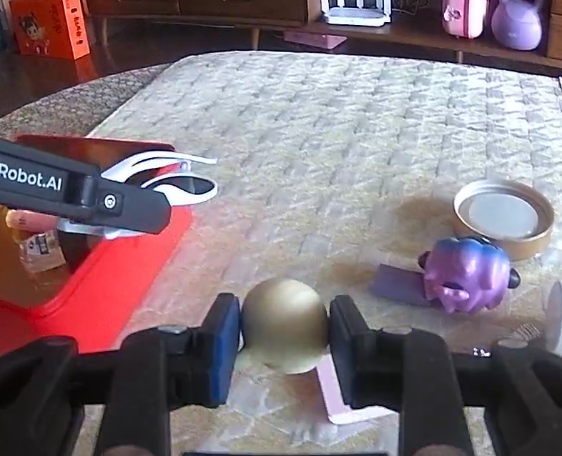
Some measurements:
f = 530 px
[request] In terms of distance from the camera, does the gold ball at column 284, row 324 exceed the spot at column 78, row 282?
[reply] no
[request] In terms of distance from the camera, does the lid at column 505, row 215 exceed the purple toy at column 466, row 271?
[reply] yes
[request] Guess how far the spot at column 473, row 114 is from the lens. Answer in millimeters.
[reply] It's 523 mm away.
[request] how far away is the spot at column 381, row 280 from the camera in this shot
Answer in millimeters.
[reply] The spot at column 381, row 280 sits about 329 mm away.
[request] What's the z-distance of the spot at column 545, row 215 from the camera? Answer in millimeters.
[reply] It's 354 mm away.
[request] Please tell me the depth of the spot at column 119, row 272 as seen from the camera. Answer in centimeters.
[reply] I'd estimate 32 cm.
